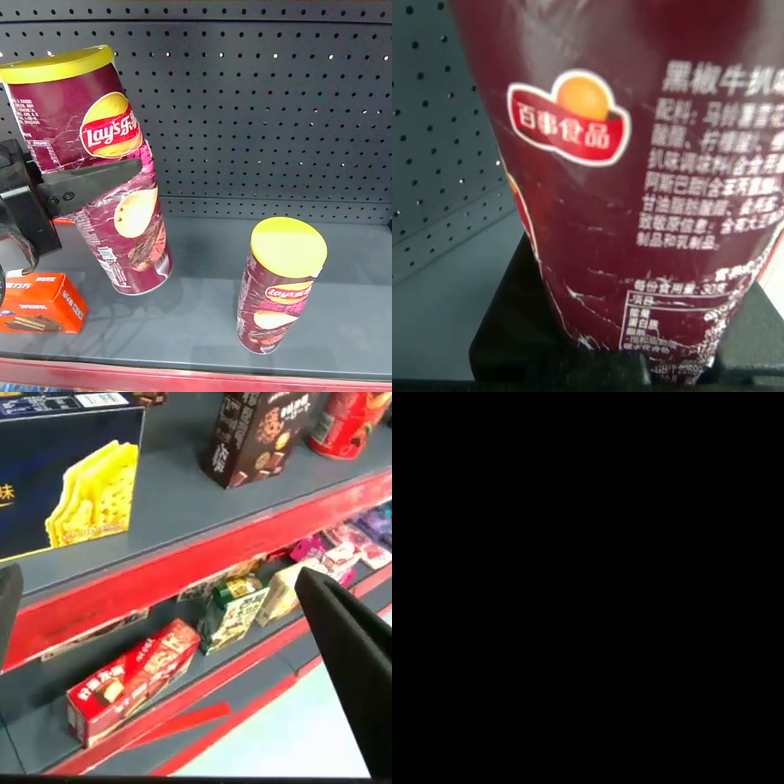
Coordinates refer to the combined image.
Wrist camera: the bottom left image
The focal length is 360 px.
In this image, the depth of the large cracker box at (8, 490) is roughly 8in.
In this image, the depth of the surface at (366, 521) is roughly 43in.
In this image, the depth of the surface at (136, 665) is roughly 21in.
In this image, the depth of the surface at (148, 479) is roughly 14in.
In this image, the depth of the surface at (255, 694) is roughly 42in.
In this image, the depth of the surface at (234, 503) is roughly 14in.
